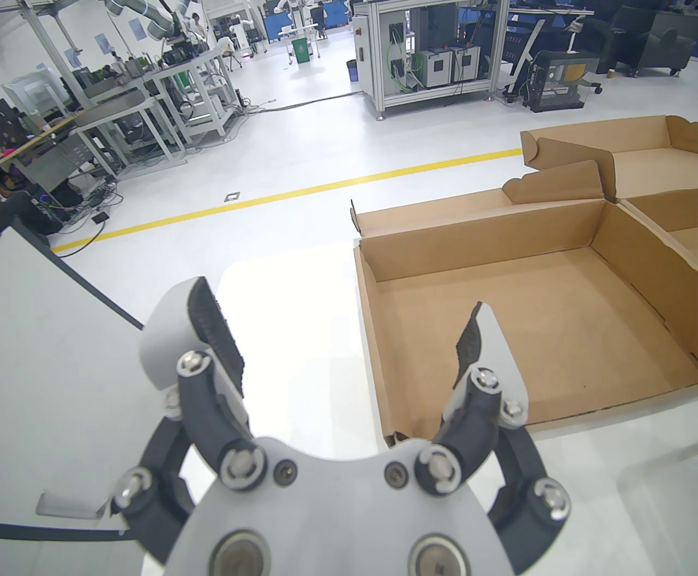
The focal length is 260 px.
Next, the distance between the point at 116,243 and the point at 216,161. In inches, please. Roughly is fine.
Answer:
Best guess: 52 in.
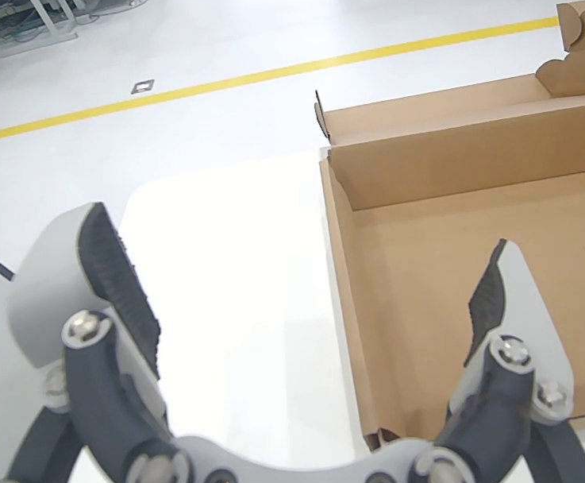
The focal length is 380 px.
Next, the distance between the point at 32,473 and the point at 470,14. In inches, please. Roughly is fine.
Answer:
Best guess: 98 in.
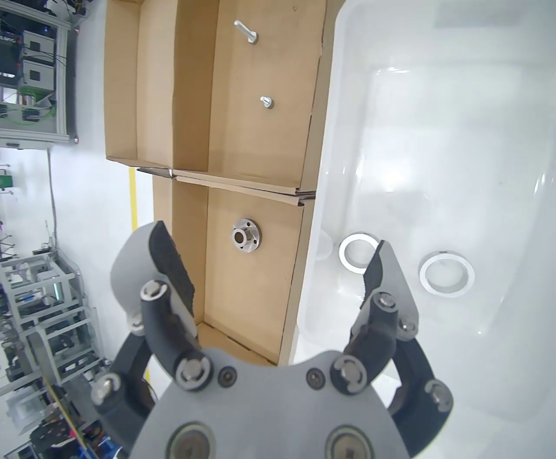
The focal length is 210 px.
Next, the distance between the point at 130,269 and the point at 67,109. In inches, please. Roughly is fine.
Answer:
Best guess: 135 in.
